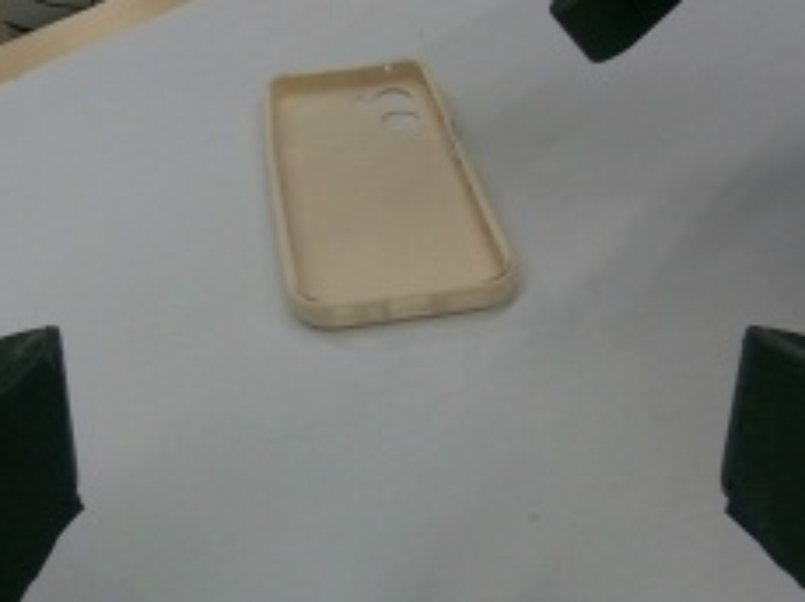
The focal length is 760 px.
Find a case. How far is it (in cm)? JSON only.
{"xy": [390, 201], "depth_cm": 31.5}
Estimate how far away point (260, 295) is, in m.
0.28
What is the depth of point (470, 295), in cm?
26.5
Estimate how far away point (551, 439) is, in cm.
22.6
